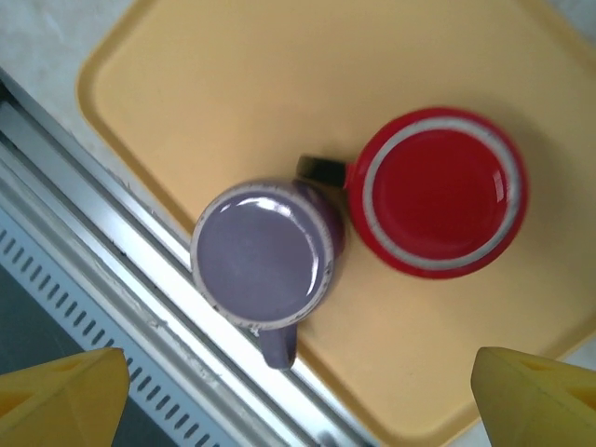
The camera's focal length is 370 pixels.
Hand placement for shoving the red ceramic mug at <436, 191> away from the gripper: left or right side of it, from the camera's view?
Answer: left
To stop the glossy purple ceramic mug at <264, 253> from being pushed sideways into the red ceramic mug at <436, 191>, which side of the glossy purple ceramic mug at <264, 253> should a stopper go on, left or right, as the camera sees it?
Answer: right
